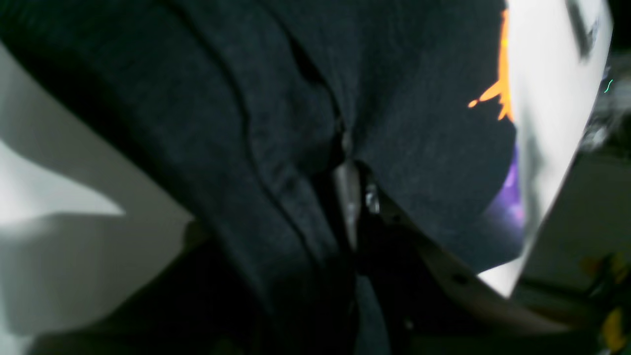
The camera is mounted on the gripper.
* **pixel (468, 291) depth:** 0.06 meters
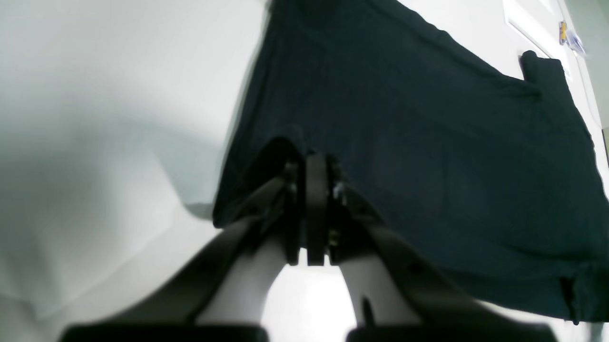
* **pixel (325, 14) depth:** 0.29 meters
